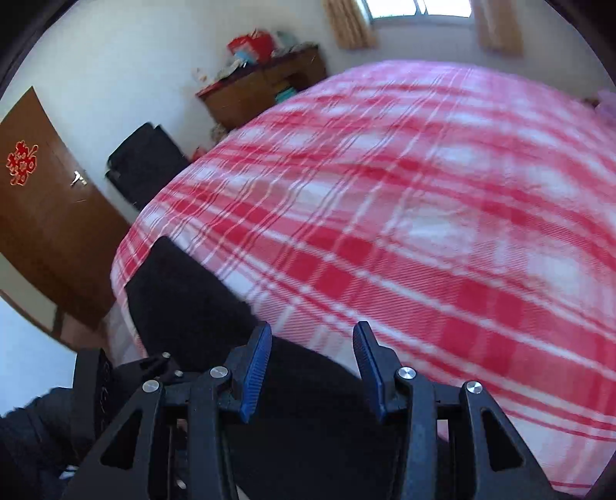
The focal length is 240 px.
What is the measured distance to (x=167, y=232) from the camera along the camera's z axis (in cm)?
38.1

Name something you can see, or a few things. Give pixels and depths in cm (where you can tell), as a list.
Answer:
- brown door [42,215]
- wooden cabinet [262,89]: 148.4 cm

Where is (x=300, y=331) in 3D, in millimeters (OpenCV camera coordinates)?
(-8, 60, 207)

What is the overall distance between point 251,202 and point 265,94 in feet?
5.77

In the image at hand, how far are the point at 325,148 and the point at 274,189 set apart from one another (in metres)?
0.13

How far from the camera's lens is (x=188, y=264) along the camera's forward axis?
0.31m

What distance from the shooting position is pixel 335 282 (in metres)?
0.23

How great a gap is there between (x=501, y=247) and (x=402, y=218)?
116 millimetres

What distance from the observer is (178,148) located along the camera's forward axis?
1572mm

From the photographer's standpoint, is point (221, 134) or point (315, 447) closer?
point (315, 447)

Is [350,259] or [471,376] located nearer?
[471,376]

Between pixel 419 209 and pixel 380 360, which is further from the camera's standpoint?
pixel 419 209

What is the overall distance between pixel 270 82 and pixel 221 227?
188.1cm

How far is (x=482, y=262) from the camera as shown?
0.594ft

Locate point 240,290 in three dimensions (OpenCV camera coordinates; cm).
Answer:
(-7.8, 3.0, 25.9)

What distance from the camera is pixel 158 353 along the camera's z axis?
23.8 cm

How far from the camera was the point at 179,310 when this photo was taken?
0.871 feet

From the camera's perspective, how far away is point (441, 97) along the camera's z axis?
0.42 metres
